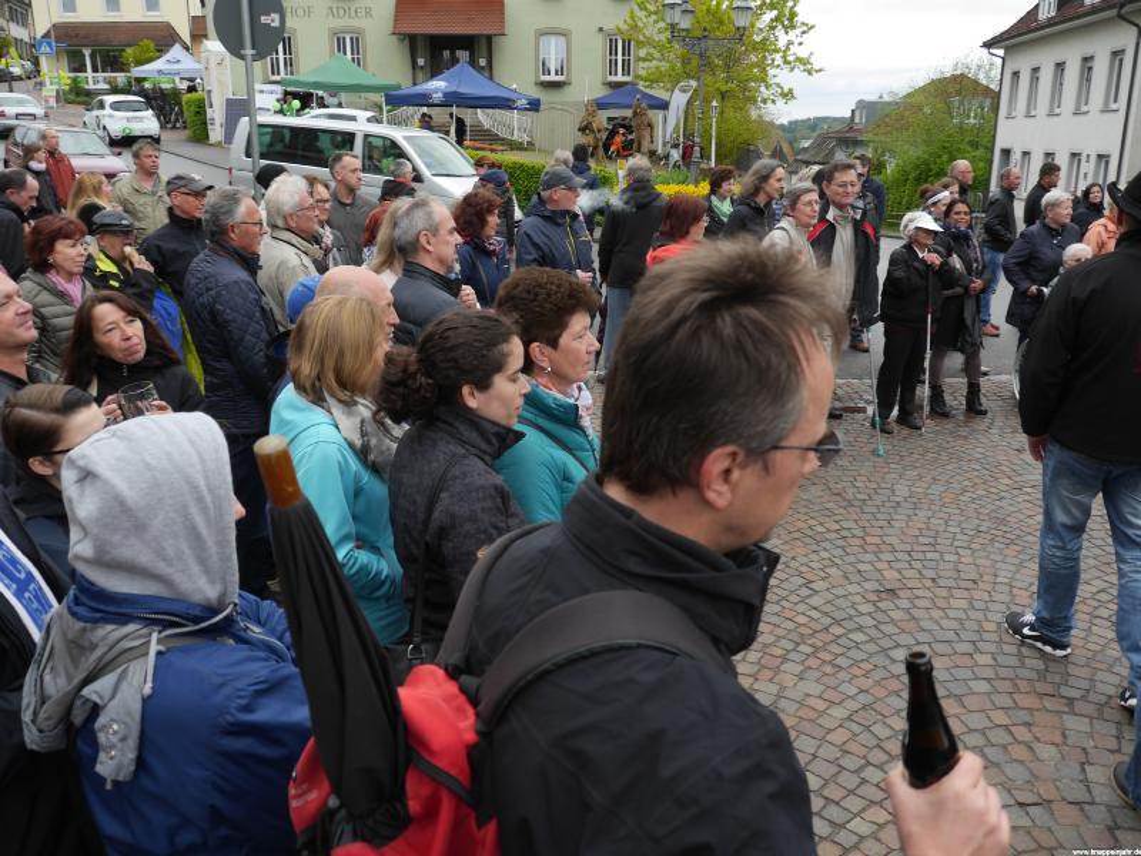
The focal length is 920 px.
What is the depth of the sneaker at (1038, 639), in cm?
388.5
